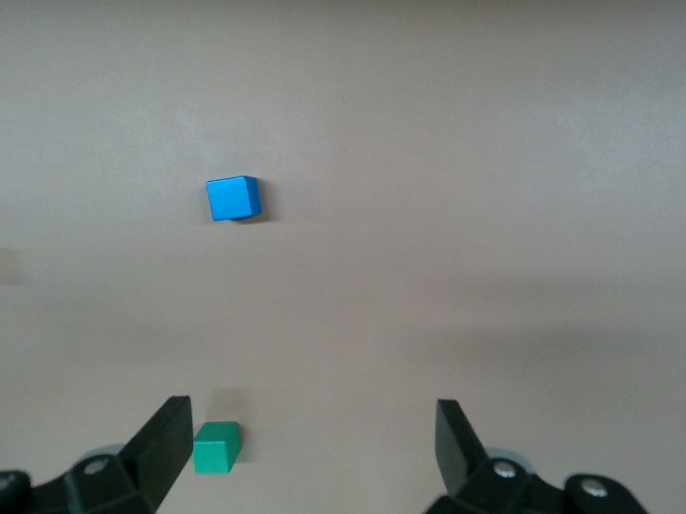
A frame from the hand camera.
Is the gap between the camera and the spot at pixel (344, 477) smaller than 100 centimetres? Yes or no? Yes
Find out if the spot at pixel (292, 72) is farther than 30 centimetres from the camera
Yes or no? Yes
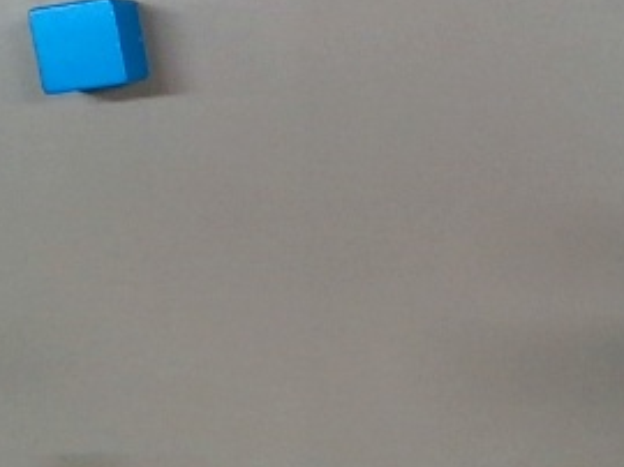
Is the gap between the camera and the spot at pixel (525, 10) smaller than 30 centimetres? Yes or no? No
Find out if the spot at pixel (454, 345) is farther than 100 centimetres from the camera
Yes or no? No
